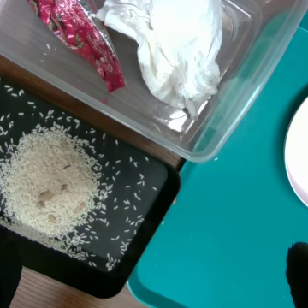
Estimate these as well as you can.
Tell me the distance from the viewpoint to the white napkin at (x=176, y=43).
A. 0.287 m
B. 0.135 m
A.

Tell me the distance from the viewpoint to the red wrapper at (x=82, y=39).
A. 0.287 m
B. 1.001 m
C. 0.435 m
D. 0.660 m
A.

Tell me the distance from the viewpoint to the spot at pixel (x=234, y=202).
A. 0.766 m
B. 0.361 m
B.

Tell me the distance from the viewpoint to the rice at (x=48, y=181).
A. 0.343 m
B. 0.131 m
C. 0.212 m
A.

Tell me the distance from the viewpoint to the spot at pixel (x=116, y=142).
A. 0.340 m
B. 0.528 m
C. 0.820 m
A.

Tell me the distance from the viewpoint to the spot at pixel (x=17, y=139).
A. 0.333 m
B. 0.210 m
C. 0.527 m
A.

